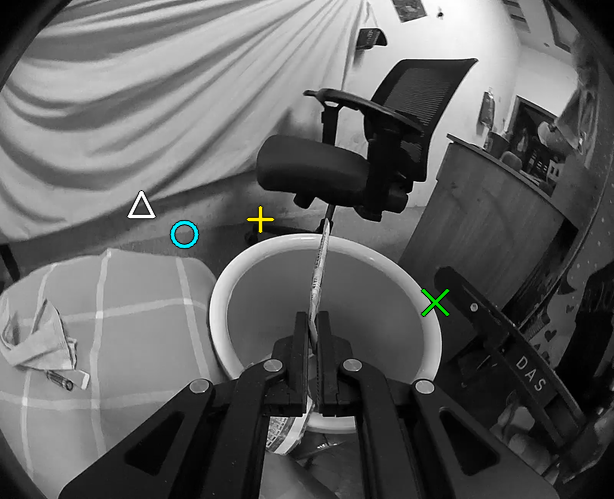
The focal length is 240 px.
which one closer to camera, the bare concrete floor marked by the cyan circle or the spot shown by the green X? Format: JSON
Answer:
{"answer": "spot shown by the green X"}
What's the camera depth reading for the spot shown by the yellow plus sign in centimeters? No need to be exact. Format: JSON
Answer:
{"answer_cm": 124}
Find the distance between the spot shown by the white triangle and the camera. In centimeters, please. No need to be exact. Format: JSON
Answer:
{"answer_cm": 76}
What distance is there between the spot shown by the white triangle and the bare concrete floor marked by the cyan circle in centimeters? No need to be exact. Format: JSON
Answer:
{"answer_cm": 30}
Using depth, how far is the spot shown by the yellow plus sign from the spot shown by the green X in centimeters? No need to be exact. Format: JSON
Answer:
{"answer_cm": 94}
